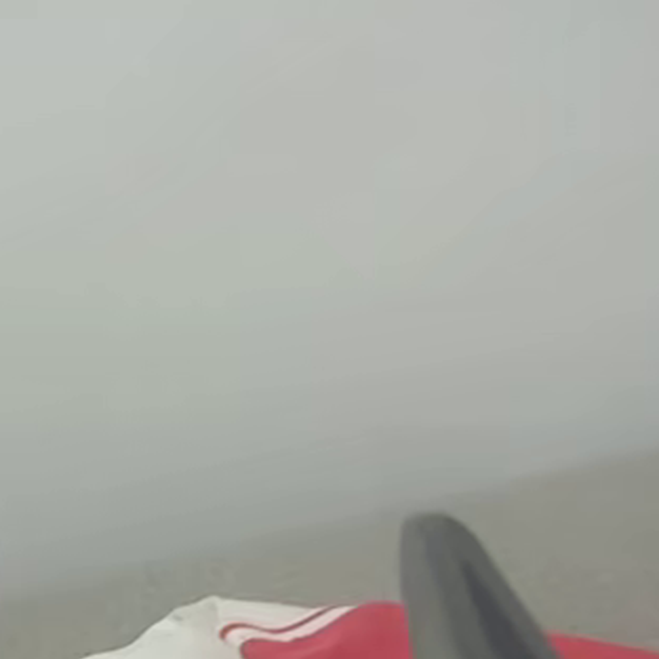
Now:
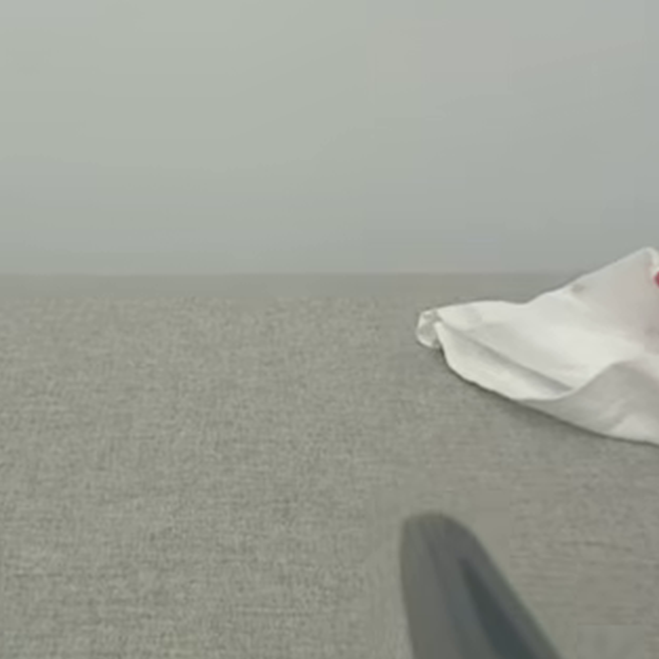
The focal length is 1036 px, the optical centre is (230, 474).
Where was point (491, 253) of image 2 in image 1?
[145, 515]
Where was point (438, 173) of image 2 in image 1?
[74, 459]
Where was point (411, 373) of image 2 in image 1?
out of view
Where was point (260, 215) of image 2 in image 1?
out of view
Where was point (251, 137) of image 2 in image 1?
out of view
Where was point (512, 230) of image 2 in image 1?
[158, 491]
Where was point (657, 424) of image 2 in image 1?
out of view
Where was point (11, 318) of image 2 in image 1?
out of view
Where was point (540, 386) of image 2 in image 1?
out of view
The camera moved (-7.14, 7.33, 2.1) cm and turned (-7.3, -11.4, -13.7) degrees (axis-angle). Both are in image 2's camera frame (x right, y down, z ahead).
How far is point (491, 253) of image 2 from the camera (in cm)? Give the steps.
Same point in image 1: (145, 515)
Lens distortion: small
Without the rotation = (145, 515) rotated by (7.3, 11.4, 13.7) degrees = (359, 387)
Disparity in y = 387 − 253 = 134 px
Pixels from centre = 387 − 474 = -87 px
Depth = (focal length × move down − pixels from centre × move ahead) ÷ disparity = (1036 × 7.33 − (-87) × 2.1) ÷ 134 = (7593.88 − (-182.7)) ÷ 134 = 7776.58 ÷ 134 = 58.0 cm
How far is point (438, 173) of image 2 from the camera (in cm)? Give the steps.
Same point in image 1: (74, 459)
Lens distortion: small
Without the rotation = (74, 459) rotated by (7.3, 11.4, 13.7) degrees = (303, 315)
Disparity in y = 315 − 173 = 142 px
Pixels from centre = 315 − 474 = -159 px
Depth = (focal length × move down − pixels from centre × move ahead) ÷ disparity = (1036 × 7.33 − (-159) × 2.1) ÷ 142 = (7593.88 − (-333.9)) ÷ 142 = 7927.78 ÷ 142 = 55.8 cm
